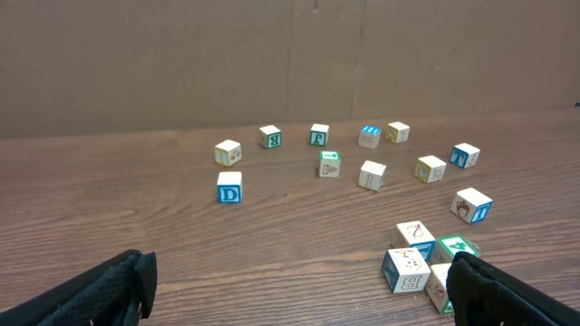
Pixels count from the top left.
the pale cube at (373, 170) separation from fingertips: 34.5 cm
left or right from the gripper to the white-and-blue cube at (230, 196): Left
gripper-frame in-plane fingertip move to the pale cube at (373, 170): Right by 11.7 cm and down by 12.0 cm
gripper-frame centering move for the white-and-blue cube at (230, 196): Left by 7.9 cm and down by 13.5 cm
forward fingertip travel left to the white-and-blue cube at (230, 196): 25.7 cm
